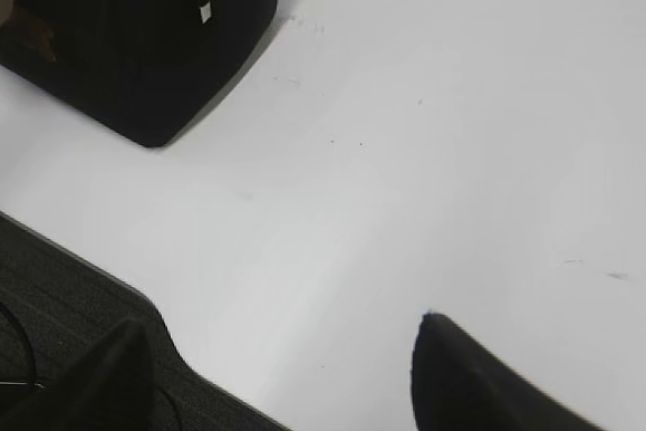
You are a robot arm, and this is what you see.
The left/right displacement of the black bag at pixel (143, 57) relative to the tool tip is 8.0 centimetres to the left.
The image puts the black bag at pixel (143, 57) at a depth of 32.6 centimetres.
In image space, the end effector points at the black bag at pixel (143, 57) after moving up.
